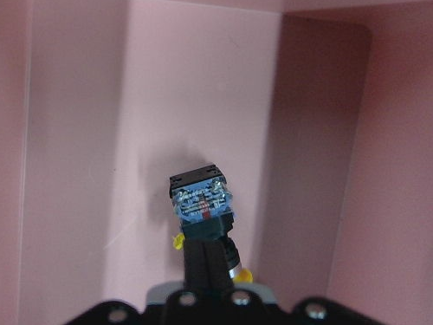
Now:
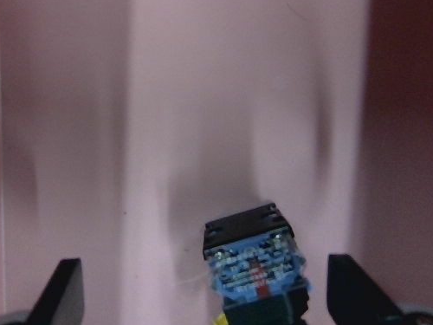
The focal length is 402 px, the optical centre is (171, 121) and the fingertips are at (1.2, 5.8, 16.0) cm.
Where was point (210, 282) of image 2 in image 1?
[174, 210]
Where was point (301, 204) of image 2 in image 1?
[231, 165]
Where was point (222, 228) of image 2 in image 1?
[182, 178]
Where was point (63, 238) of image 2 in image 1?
[68, 184]
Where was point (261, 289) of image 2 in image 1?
[205, 213]
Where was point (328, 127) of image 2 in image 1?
[250, 117]
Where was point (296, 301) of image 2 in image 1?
[226, 221]
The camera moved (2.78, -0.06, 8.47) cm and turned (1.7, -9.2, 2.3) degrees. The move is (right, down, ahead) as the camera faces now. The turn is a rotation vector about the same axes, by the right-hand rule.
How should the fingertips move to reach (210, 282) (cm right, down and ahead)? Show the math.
Same point in image 1: (174, 210)
Lens distortion: small
Without the rotation = (174, 210) rotated by (-1.7, 9.2, -2.3) degrees = (243, 223)
Parallax in y = 223 - 282 = -59 px
Pixels from centre = 223 - 121 = 102 px
Depth = (focal length · move down - pixels from centre · move ahead) / parallax = (402 · (-0.06) - 102 · 8.47) / (-59) = (-24.12 - 863.94) / (-59) = -888.06 / (-59) = 15.1 cm
Right of the camera = (x - centre x) · depth / focal length = (210 - 171) · 15.1 / 402 = 1.5 cm
Down from the camera = (y - centre y) · depth / focal length = (282 - 121) · 15.1 / 402 = 6.0 cm
From the fingertips = (right, down, depth) - fingertips = (1.5, 6.0, 15.1) - (1.2, 5.8, 16.0) = (0.3, 0.2, -0.9) cm
If I closed now, would that point be between the fingertips? yes
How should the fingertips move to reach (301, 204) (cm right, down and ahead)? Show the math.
Same point in image 1: (231, 165)
Lens distortion: small
Without the rotation = (231, 165) rotated by (-1.7, 9.2, -2.3) degrees = (302, 175)
Parallax in y = 175 - 204 = -29 px
Pixels from centre = 175 - 121 = 54 px
Depth = (focal length · move down - pixels from centre · move ahead) / parallax = (402 · (-0.06) - 54 · 8.47) / (-29) = (-24.12 - 457.38) / (-29) = -481.5 / (-29) = 16.6 cm
Right of the camera = (x - centre x) · depth / focal length = (301 - 171) · 16.6 / 402 = 5.4 cm
Down from the camera = (y - centre y) · depth / focal length = (204 - 121) · 16.6 / 402 = 3.4 cm
From the fingertips = (right, down, depth) - fingertips = (5.4, 3.4, 16.6) - (1.2, 5.8, 16.0) = (4.2, -2.4, 0.6) cm
If I closed now, would that point be between the fingertips? no
